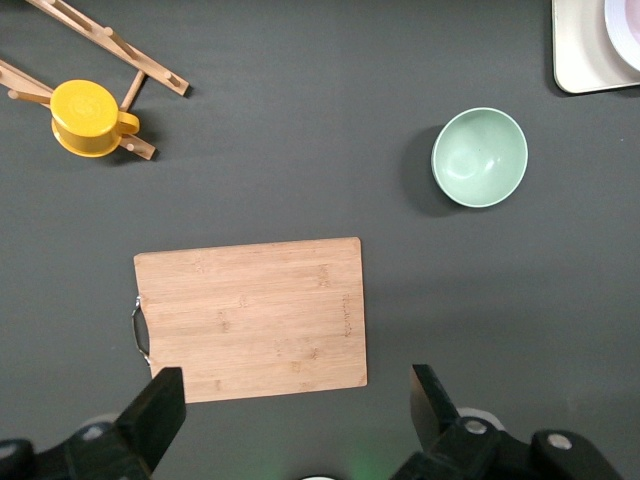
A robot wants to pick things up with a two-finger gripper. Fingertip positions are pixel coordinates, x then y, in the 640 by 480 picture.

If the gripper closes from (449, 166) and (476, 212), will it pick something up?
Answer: No

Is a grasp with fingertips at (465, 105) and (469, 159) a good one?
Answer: Yes

